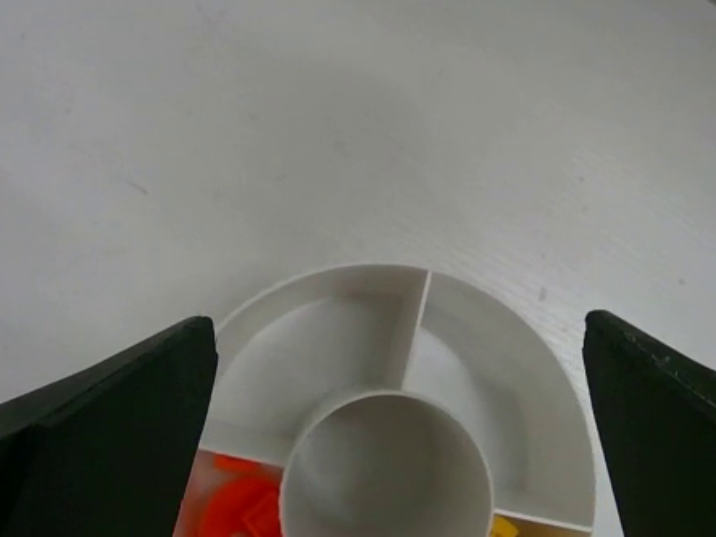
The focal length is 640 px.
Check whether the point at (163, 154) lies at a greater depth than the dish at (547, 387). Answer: Yes
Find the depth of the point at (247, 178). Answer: 31.8 centimetres
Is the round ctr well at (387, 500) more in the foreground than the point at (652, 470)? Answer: No
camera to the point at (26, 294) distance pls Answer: 30.3 centimetres
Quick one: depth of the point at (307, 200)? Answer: 31.8 centimetres
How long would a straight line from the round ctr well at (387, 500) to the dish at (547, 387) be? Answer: 9.1 centimetres
